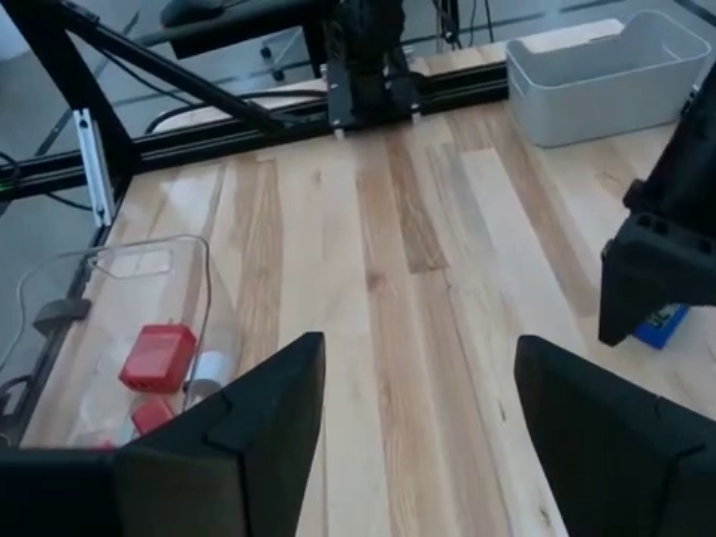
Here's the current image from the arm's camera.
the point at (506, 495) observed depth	32 cm
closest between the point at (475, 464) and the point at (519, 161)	the point at (475, 464)
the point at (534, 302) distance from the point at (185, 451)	41 cm
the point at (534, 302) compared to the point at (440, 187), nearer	the point at (534, 302)
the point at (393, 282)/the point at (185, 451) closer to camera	the point at (185, 451)
